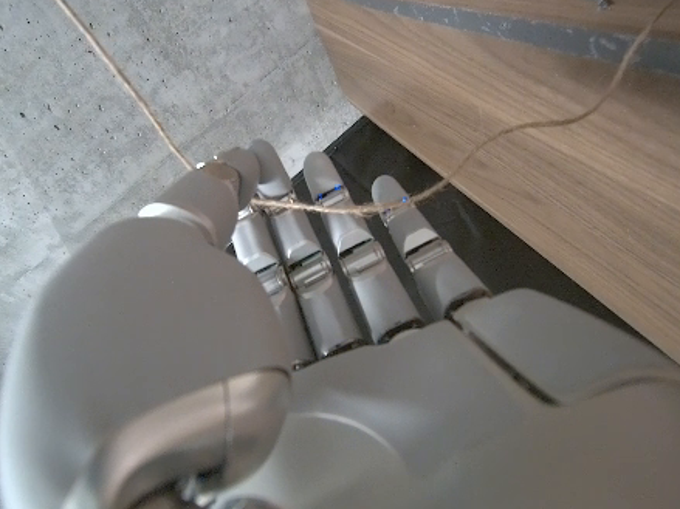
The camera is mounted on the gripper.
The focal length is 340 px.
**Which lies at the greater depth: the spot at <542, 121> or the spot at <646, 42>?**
the spot at <542, 121>

